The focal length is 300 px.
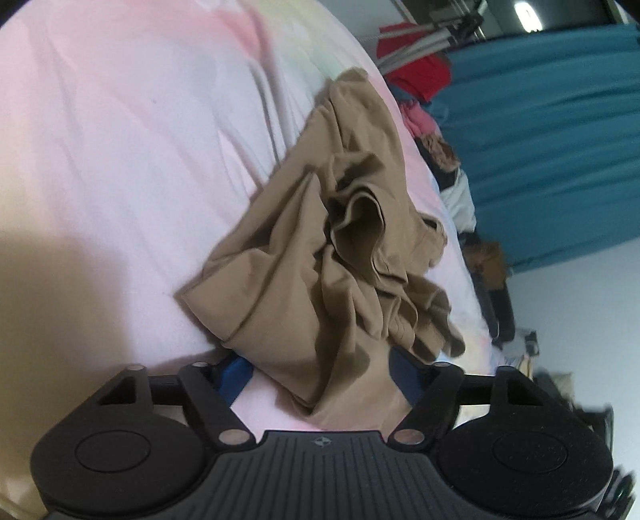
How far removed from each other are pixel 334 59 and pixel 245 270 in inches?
15.44

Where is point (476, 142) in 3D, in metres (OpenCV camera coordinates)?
(0.870, -0.800, 1.423)

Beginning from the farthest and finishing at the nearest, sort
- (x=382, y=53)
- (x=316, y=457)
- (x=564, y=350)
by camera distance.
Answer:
1. (x=564, y=350)
2. (x=382, y=53)
3. (x=316, y=457)

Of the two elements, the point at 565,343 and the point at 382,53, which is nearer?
the point at 382,53

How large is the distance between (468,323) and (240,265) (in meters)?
0.671

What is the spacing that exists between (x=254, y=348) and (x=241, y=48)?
9.99 inches

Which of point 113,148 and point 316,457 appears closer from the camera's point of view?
point 316,457

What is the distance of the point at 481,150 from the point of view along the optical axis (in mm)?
1445

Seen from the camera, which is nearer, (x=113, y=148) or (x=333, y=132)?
(x=113, y=148)

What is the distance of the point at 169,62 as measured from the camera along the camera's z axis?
13.4 cm

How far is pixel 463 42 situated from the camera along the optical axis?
0.840 m

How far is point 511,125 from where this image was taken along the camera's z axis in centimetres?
126.5

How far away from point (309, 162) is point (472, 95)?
1.562m

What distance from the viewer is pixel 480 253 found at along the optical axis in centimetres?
169.8

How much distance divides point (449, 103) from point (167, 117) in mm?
1633

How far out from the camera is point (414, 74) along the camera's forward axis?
3.338 ft

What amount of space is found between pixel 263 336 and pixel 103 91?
0.514ft

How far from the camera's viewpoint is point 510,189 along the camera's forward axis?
153.6cm

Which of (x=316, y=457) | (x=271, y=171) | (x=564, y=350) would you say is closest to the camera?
(x=316, y=457)

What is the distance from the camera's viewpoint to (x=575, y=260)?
162.5cm

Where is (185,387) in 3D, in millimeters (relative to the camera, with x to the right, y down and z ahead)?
(-43, 32, 80)

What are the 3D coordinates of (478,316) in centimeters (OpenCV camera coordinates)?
(46.3, 10.7, 81.4)

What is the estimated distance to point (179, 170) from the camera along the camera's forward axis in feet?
0.445
